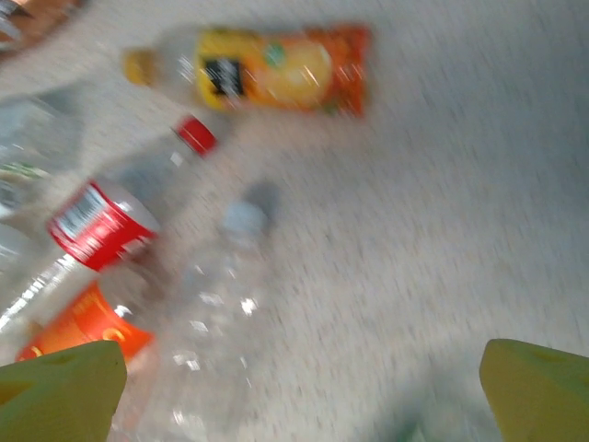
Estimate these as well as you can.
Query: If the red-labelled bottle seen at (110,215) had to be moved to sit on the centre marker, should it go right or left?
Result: right
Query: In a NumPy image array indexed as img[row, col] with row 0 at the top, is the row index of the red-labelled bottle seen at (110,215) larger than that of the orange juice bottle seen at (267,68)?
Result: yes
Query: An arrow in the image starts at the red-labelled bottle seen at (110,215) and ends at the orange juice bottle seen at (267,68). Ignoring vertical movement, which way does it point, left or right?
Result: right
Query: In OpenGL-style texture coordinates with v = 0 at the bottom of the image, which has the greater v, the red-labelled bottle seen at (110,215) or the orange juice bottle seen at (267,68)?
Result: the orange juice bottle
